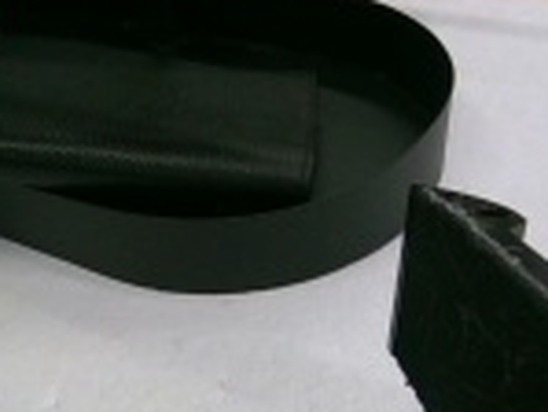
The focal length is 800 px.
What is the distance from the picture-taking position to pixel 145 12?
14.94 inches

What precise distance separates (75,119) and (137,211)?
39 mm

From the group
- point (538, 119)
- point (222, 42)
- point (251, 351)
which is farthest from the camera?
point (222, 42)

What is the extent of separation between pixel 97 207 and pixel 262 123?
0.06 meters

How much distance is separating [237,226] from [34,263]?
0.08m

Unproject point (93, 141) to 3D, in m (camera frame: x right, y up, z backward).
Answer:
(-0.055, 0.020, -0.241)

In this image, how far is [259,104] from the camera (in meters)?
0.28

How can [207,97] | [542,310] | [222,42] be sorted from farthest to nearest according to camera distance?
[222,42]
[207,97]
[542,310]

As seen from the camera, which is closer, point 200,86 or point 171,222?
point 171,222

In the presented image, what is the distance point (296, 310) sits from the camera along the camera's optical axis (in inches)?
9.48

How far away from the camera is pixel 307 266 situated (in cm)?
24.6

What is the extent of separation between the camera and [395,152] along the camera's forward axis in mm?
299

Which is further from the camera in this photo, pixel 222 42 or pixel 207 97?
pixel 222 42

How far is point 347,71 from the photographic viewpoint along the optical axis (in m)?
0.34

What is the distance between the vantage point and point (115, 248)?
0.803 ft

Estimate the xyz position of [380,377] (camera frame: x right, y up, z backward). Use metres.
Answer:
(0.028, -0.046, -0.220)

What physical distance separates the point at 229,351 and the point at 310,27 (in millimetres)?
170

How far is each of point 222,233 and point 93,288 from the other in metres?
0.05

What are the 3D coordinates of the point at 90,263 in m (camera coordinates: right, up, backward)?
(-0.060, -0.018, -0.255)

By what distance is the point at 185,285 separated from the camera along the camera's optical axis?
24.6 cm

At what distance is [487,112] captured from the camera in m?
0.32

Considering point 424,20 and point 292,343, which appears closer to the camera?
point 292,343

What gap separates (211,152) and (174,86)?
0.225 feet
